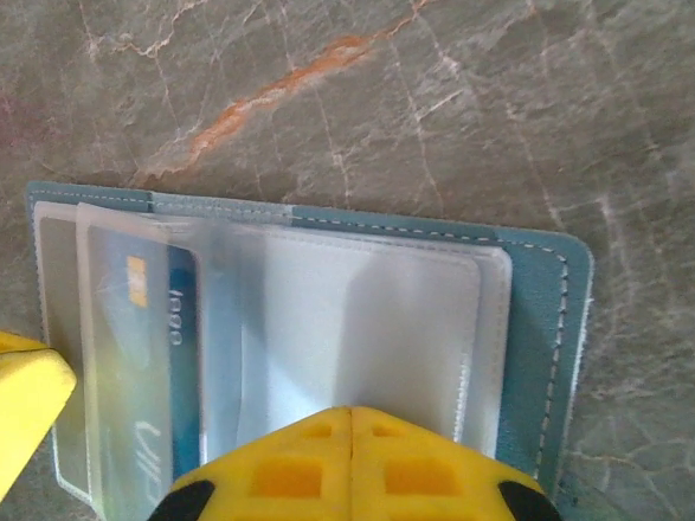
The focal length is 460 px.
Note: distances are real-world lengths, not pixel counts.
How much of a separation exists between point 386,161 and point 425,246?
1.9 cm

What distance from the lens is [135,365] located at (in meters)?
0.110

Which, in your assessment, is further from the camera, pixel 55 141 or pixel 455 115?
pixel 55 141

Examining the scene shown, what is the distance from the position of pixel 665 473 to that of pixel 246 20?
0.119 metres

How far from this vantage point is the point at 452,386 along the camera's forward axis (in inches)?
3.42

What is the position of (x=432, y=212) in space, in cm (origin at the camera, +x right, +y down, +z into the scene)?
(1.6, -0.9, 8.8)

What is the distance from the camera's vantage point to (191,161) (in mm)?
118

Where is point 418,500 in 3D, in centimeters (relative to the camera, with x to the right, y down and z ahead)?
(0.9, 3.1, 6.0)

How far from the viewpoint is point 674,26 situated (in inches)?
2.60

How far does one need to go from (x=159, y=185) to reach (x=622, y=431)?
4.66 inches

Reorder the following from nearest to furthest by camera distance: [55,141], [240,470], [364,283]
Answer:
[240,470] < [364,283] < [55,141]

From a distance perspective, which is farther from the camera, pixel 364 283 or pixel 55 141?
pixel 55 141

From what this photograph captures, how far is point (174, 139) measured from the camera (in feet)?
0.393

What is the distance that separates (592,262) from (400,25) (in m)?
0.055

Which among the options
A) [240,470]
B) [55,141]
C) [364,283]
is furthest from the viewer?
[55,141]

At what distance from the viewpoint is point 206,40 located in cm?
11.1

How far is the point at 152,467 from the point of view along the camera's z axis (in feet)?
0.362

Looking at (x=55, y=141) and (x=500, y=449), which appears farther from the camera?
(x=55, y=141)

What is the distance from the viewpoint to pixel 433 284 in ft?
0.282

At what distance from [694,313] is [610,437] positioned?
0.025 meters

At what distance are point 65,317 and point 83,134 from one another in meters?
0.055

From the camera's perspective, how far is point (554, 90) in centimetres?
7.5

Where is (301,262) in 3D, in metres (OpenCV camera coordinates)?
(-0.010, 0.000, 0.099)
